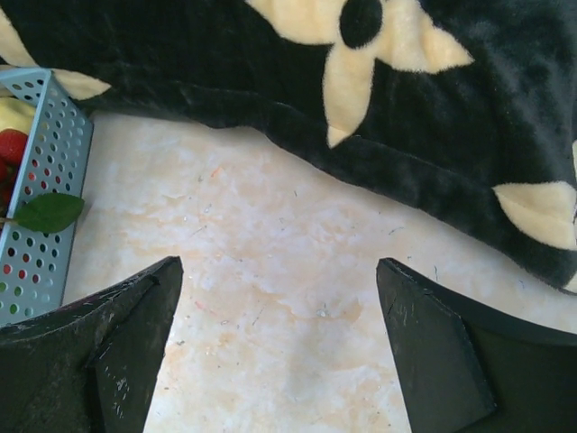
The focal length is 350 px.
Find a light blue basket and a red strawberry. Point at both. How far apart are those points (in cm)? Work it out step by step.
Light blue basket: pixel (34, 259), depth ≈ 31.4 cm
Red strawberry: pixel (13, 140), depth ≈ 33.9 cm
Difference in the image plane ≈ 11.9 cm
Depth difference = 33.9 − 31.4 = 2.5 cm
Straight-line distance = √(difference in the image plane² + depth difference²) = √(11.9² + 2.5²) = 12.2 cm
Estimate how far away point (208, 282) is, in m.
0.33
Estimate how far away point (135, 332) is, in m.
0.10
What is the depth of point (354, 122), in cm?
27.1
